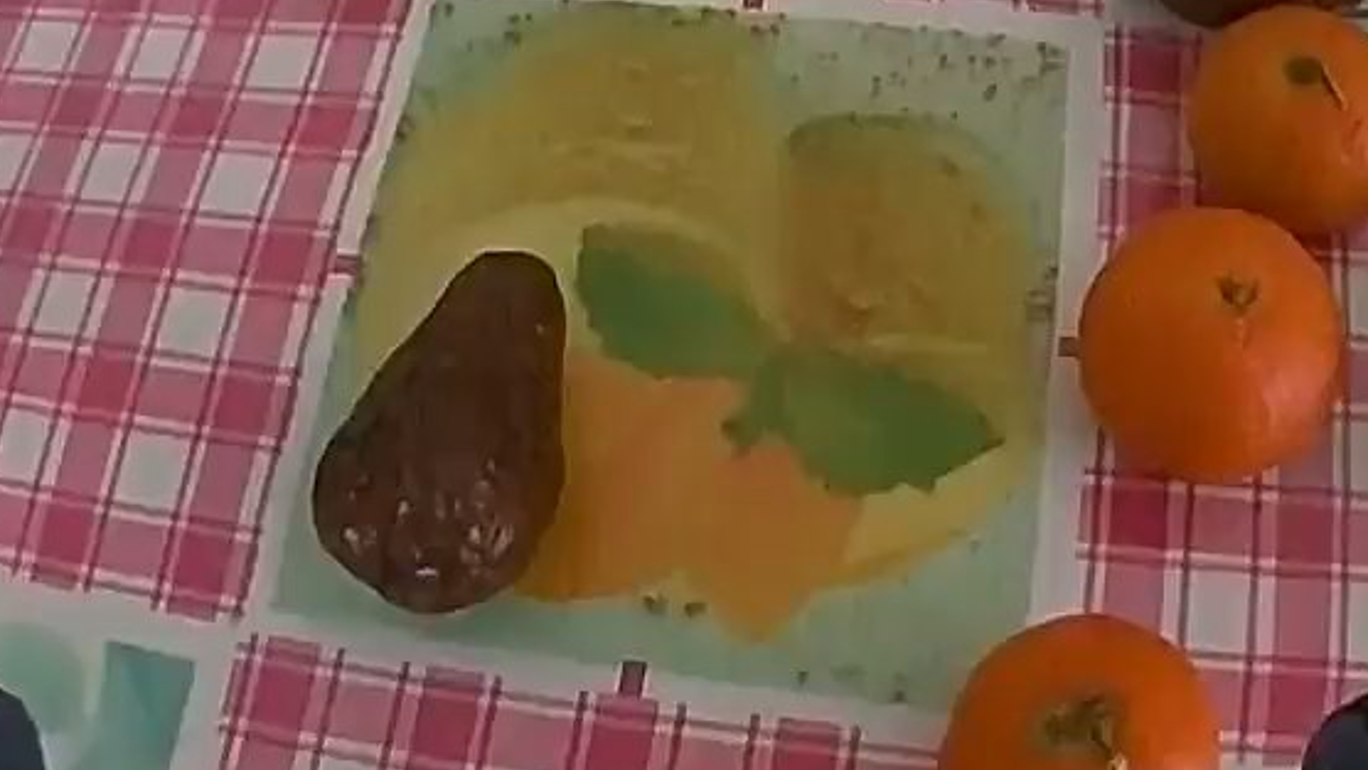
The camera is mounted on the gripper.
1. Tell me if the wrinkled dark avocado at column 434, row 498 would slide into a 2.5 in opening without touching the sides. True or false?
true
